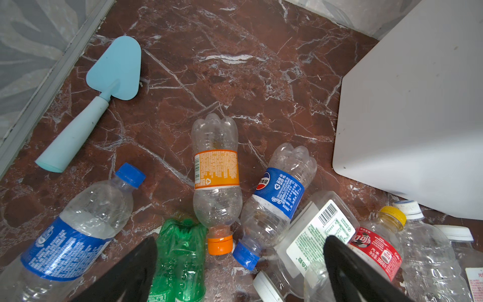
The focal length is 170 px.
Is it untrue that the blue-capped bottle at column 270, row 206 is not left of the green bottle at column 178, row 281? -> no
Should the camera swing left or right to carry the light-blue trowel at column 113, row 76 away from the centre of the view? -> right
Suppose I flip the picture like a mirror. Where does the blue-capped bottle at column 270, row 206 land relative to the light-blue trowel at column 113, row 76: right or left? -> left
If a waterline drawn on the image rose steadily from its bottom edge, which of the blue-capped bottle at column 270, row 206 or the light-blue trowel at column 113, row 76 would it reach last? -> the light-blue trowel
